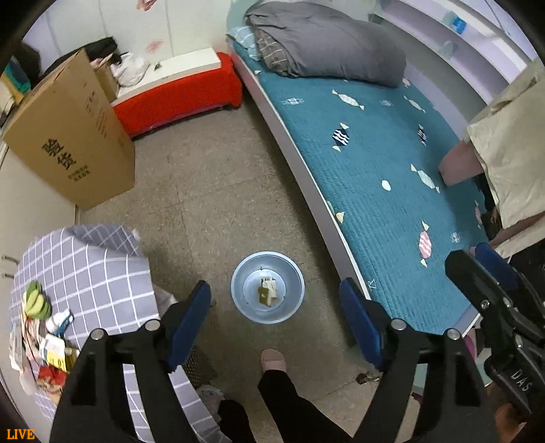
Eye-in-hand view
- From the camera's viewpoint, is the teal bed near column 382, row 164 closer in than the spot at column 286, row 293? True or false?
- True
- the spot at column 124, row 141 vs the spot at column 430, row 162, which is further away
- The spot at column 124, row 141
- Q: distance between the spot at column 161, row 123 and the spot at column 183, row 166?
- 37 centimetres
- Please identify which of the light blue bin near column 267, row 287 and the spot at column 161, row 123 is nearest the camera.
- The light blue bin near column 267, row 287
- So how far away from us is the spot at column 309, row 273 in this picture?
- 97 centimetres
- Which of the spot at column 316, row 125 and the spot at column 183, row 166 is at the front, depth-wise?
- The spot at column 316, row 125
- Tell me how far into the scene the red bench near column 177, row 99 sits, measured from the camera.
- 97 centimetres
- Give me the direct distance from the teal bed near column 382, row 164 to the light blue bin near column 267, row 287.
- 69 centimetres
